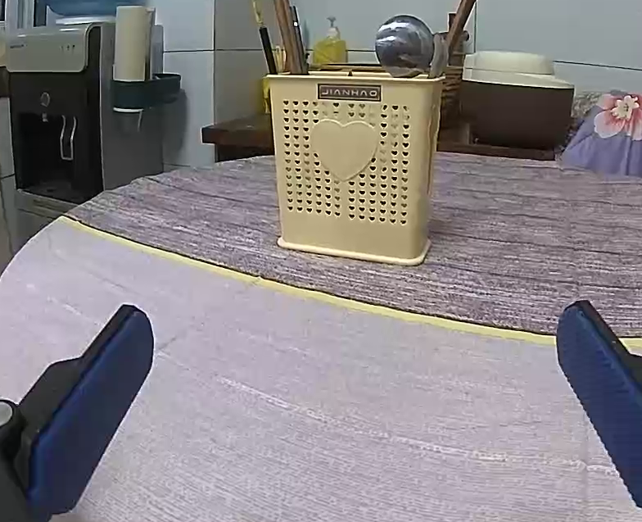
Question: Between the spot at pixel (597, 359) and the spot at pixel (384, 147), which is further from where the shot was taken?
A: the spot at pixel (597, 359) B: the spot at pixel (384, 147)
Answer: B

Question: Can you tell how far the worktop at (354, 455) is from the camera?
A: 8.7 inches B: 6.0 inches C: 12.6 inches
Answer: A

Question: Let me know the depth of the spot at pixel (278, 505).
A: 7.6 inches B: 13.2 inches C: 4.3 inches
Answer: A

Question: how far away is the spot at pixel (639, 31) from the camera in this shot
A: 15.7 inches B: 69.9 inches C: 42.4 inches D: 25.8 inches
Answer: C

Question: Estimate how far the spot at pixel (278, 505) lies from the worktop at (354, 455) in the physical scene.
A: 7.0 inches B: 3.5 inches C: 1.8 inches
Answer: C

